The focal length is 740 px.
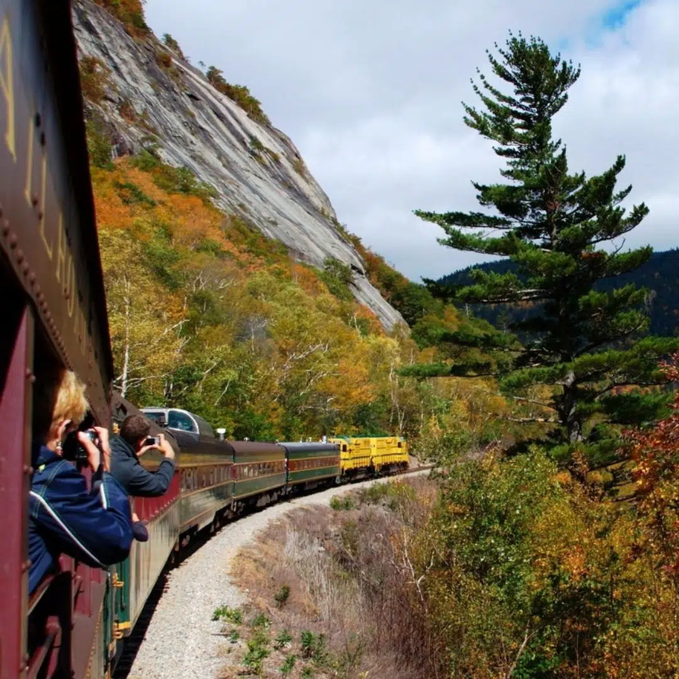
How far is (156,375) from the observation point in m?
27.3

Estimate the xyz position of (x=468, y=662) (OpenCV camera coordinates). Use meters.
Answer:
(2.28, 5.71, 13.08)

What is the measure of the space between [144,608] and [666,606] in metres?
9.90

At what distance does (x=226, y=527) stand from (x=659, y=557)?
10.9 m

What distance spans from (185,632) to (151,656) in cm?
110

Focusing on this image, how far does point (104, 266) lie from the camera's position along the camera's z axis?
28234mm

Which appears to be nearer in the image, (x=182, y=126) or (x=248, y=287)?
(x=248, y=287)

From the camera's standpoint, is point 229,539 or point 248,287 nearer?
point 229,539

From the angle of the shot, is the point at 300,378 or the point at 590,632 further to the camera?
the point at 300,378

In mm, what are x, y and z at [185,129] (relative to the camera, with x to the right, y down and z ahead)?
(-16019, -21915, 77250)

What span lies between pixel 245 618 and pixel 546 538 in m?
8.15

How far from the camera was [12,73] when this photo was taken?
1646 millimetres

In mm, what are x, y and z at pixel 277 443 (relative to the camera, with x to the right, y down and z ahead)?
(-2239, 3761, 26797)

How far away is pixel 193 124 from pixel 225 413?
52.8 metres

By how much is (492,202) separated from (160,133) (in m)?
53.9

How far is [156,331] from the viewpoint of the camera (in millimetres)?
27078

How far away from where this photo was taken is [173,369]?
30922mm

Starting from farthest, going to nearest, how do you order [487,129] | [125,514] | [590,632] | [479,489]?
[487,129], [479,489], [590,632], [125,514]

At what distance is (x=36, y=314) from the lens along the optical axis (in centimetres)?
194

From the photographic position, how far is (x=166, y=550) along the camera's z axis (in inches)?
409

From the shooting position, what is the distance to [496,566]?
50.4 feet

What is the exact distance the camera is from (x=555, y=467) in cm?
2138

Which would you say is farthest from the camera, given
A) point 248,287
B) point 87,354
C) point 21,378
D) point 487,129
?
point 248,287
